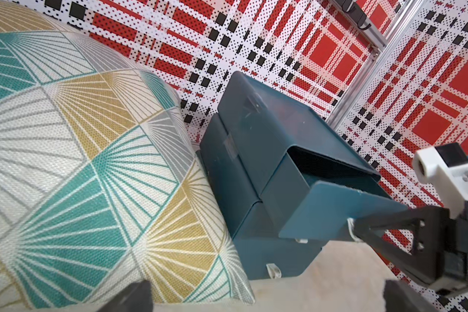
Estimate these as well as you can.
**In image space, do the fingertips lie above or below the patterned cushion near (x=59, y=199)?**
below

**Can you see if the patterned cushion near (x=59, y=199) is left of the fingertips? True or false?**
true

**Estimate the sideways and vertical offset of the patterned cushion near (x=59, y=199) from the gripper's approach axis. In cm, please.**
left 15.3 centimeters; down 2.5 centimeters

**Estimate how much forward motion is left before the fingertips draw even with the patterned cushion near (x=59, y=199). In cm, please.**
approx. 8.9 centimeters

